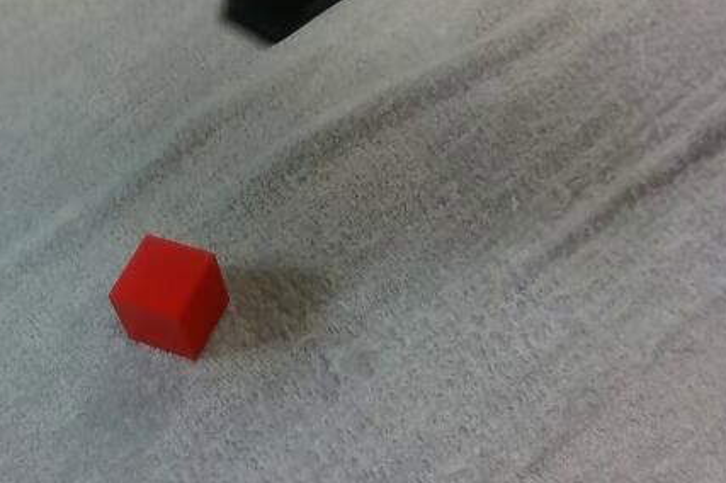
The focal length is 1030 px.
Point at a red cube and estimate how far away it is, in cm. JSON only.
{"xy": [169, 296], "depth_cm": 47.9}
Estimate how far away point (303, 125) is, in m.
0.588
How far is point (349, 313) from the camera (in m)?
0.512
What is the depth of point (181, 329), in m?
0.480
